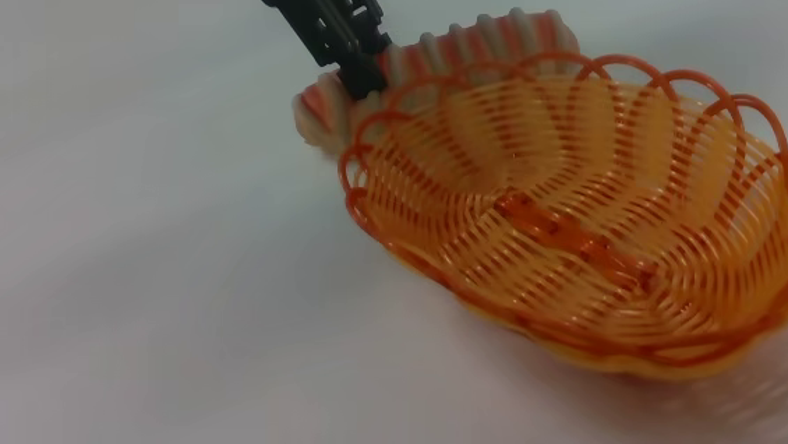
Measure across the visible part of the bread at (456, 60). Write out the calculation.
Real size: about 14.4 cm
Edge pixels: (297, 129), (558, 17)
Size in the image = sqrt((558 - 297)^2 + (129 - 17)^2) = 284 px
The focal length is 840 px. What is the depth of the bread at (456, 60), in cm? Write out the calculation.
Distance from the camera = focal length * real size / size in the image = 840 * 14.4 / 284 = 42.6 cm
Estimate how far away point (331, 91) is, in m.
0.415
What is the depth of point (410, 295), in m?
0.341
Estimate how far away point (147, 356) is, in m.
0.343
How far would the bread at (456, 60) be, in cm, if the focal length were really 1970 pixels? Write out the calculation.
Distance from the camera = focal length * real size / size in the image = 1970 * 14.4 / 284 = 99.9 cm
